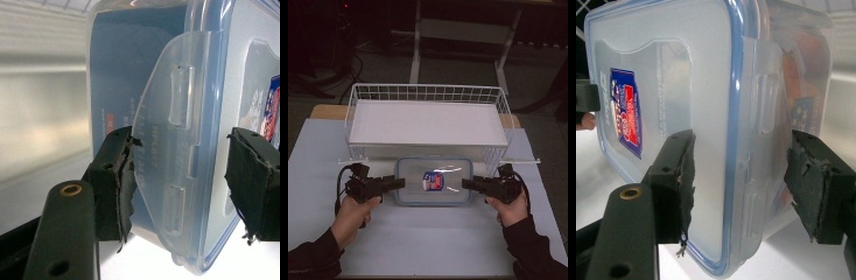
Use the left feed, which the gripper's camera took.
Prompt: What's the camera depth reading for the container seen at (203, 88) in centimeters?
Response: ~9.0 centimetres.

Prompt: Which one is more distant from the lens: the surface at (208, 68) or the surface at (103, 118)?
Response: The surface at (103, 118).

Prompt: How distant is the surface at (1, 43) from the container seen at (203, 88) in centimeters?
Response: ~17.5 centimetres.

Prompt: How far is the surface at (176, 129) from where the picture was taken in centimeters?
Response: ~9.7 centimetres.

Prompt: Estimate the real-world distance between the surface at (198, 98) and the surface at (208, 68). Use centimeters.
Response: ~1.1 centimetres.

